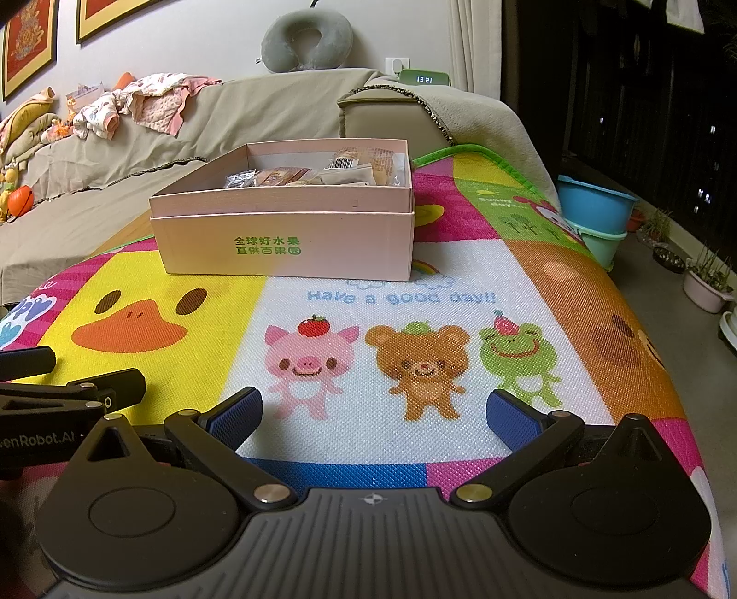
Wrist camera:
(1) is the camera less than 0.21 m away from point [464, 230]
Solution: no
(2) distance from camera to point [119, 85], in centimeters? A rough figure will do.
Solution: about 92 cm
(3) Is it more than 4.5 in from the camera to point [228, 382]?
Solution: yes
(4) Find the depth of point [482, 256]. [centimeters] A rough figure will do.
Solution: about 26 cm
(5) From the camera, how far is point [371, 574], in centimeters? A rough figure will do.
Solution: about 4 cm
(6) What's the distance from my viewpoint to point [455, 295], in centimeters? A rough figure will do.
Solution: about 22 cm
